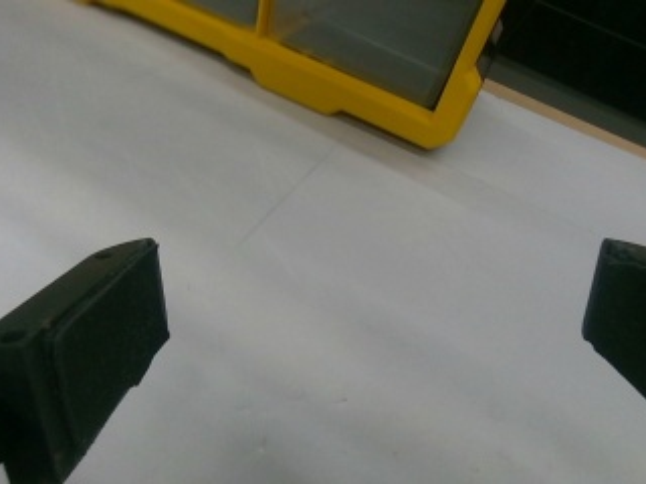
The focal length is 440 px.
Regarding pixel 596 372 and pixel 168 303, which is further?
pixel 596 372

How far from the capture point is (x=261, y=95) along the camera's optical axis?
27.7 centimetres

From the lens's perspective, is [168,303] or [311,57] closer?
[168,303]

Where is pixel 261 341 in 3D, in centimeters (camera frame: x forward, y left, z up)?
(15.6, 2.2, -3.5)

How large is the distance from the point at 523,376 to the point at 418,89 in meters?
0.167

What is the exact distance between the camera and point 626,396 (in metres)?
0.176

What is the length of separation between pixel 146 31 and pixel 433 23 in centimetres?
19.5

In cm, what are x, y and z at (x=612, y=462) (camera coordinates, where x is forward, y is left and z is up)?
(15.4, -10.5, -8.0)

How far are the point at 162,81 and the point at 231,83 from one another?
0.135ft

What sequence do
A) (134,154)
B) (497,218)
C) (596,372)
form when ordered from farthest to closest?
(497,218)
(134,154)
(596,372)

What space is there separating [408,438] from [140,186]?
0.150 metres

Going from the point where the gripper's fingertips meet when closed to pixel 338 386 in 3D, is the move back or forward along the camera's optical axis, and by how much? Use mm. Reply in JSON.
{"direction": "forward", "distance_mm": 38}

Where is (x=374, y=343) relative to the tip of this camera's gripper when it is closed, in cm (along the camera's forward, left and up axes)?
(5.4, -0.7, -3.2)

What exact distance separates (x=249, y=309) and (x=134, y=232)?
0.187 feet

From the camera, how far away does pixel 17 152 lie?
0.632 ft

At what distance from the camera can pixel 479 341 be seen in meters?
0.178

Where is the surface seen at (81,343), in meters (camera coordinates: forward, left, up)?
(0.065, 0.035, -0.015)

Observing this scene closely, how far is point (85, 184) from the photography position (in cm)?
18.9

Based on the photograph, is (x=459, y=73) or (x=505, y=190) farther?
(x=505, y=190)

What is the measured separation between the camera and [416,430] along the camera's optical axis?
0.478 ft

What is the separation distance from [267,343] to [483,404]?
3.22 inches

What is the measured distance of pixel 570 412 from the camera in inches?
6.46

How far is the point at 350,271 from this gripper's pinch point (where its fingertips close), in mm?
77

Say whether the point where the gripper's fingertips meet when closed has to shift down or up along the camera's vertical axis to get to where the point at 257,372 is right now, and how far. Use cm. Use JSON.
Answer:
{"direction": "down", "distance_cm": 3.7}

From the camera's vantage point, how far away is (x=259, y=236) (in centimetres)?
19.1

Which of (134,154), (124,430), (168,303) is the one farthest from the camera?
(134,154)

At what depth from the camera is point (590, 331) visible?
0.090 metres
